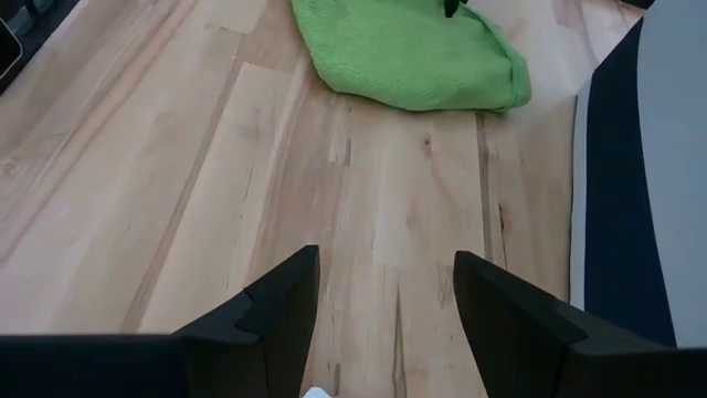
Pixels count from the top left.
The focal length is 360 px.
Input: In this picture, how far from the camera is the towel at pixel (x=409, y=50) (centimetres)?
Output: 34.1 cm or so.
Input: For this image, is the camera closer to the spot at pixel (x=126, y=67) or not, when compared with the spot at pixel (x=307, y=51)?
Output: yes
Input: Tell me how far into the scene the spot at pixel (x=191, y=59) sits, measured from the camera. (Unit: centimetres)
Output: 29.7 cm from the camera.
